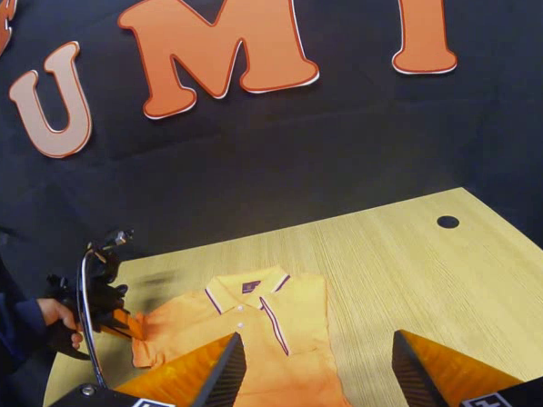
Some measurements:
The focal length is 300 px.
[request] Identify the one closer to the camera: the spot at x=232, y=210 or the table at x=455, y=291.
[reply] The table at x=455, y=291.
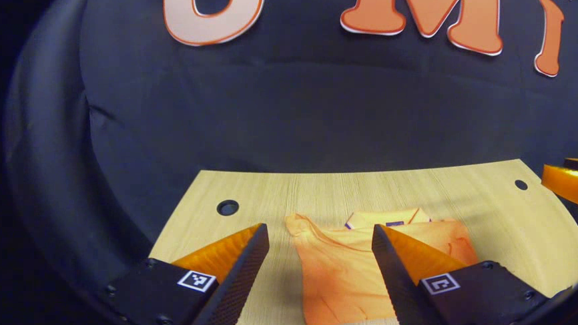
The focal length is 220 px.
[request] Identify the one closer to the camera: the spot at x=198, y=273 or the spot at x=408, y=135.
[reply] The spot at x=198, y=273.
